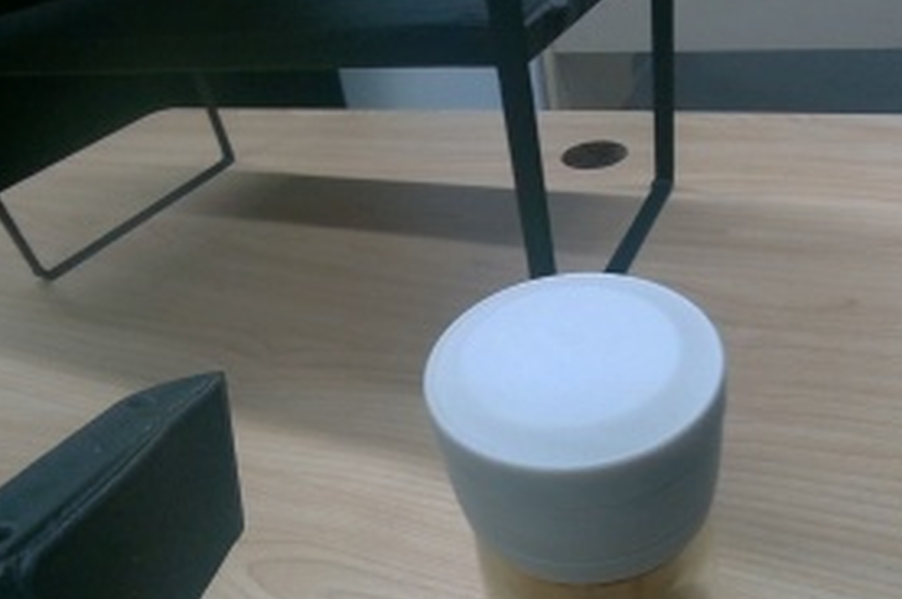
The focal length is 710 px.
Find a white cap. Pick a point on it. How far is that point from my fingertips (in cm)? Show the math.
Where the fingertips would meet: pixel (569, 389), depth ≈ 11.2 cm
White cap: pixel (574, 379), depth ≈ 17.3 cm
Ahead = object depth − fingertip depth = 17.3 − 11.2 = 6.1 cm
Right of the fingertips ≈ 0.6 cm
Down from the fingertips ≈ 0.1 cm
Total distance = √(ahead² + right² + down²) = √(6.1² + 0.6² + 0.1²) = 6.1 cm
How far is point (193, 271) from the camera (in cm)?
60.1
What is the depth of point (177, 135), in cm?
90.1
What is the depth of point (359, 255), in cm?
58.2
